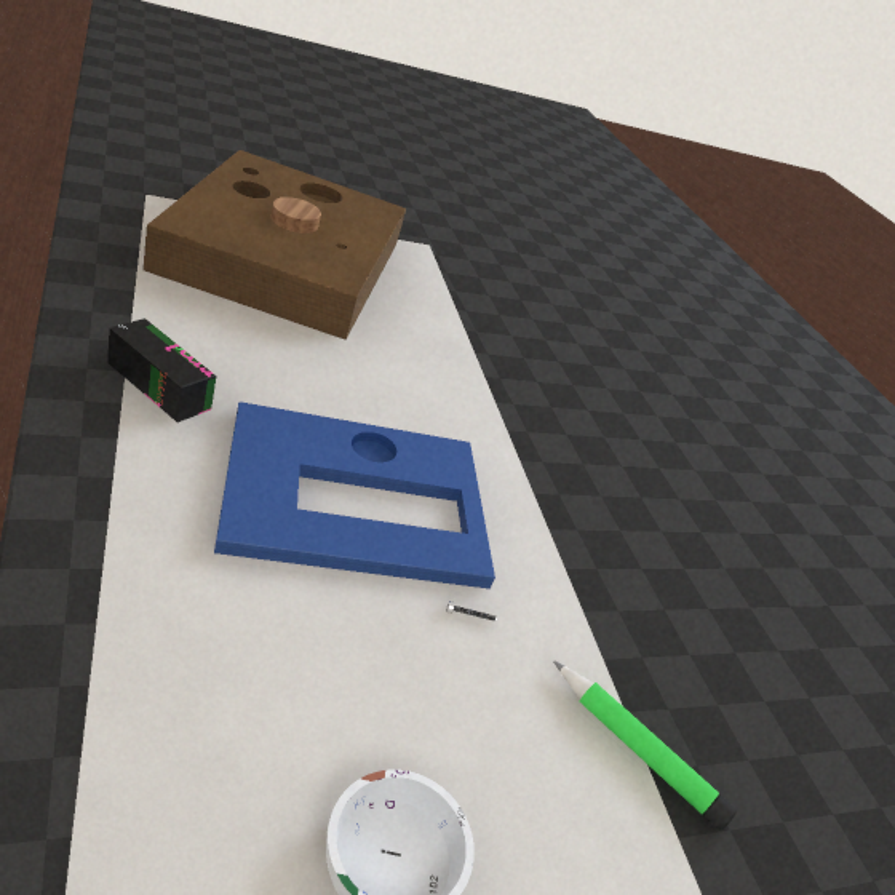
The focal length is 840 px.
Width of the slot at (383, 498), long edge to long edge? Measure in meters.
0.035 meters
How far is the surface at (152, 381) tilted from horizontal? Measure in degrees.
90°
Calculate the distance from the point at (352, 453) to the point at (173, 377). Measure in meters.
0.104 meters
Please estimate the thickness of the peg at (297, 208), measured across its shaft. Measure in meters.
0.035 meters
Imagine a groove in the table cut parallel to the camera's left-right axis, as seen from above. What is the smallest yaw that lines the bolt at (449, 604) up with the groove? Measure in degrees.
4°
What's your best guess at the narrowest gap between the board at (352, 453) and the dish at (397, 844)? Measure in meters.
0.115 meters
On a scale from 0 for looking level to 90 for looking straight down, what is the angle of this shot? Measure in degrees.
36°
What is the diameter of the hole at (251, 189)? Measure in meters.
0.029 meters
